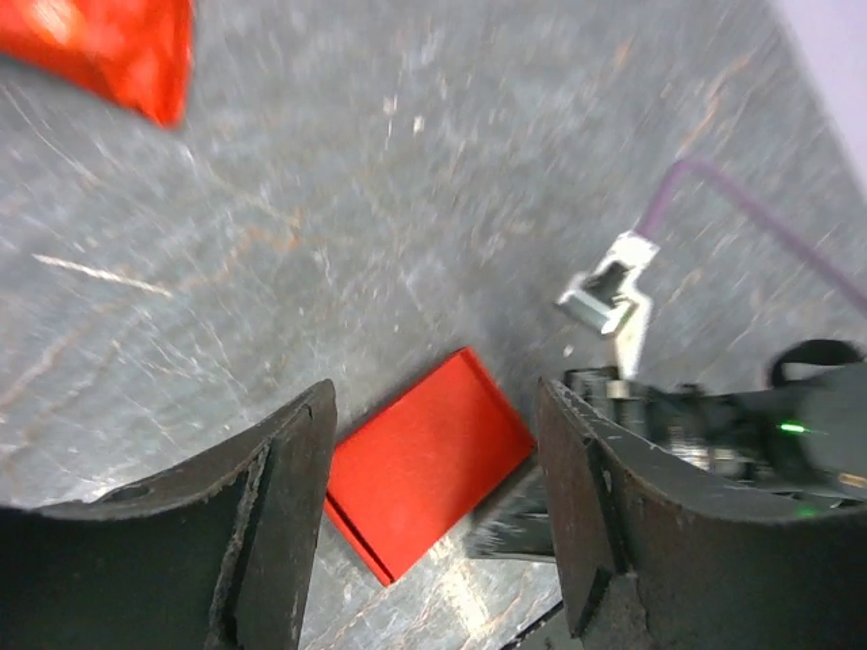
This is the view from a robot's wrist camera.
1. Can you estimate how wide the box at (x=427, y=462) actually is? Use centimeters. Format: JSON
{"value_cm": 8.7}
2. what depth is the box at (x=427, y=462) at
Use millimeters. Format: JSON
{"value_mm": 334}
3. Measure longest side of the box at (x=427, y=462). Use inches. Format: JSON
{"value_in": 5.2}
